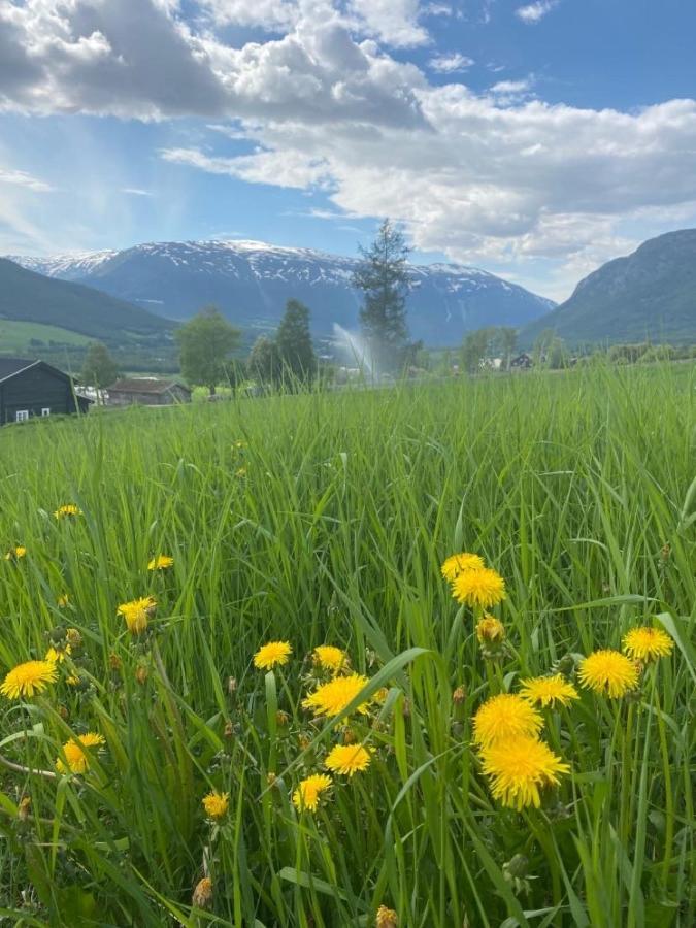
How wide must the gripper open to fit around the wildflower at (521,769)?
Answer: Probably around 43mm.
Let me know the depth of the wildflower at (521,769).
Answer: Close to 416mm.
